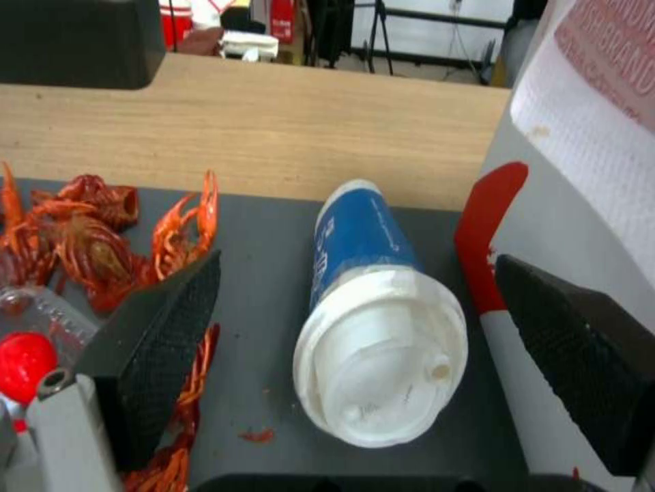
What distance is the blue-white cup at 375,293 from the camera at?
(A) 5.7in
(B) 3.4in
(C) 2.1in
(A)

distance from the spot at 585,467 to the blue-white cup at 375,293?
(A) 6.7in
(B) 4.1in
(B)

how far is it the spot at 44,134 to the spot at 264,365
(A) 9.1in
(B) 12.7in
(B)

Let me check the distance from the spot at 73,329 to the spot at 609,421.
(A) 9.6in
(B) 4.8in
(A)

How far off is the spot at 289,425 from whoever took this picture?
(A) 4.7in
(B) 7.9in
(C) 13.1in
(B)

How far does the camera sit from the spot at 176,294?
(A) 1.7in
(B) 2.4in
(C) 1.1in
(D) 3.6in
(D)

Please identify which of the spot at 609,421 and the spot at 585,467 is nearest the camera.
(A) the spot at 585,467
(B) the spot at 609,421
(B)

Which is at less depth: the spot at 44,134 or the spot at 264,365?
(A) the spot at 44,134
(B) the spot at 264,365
(B)

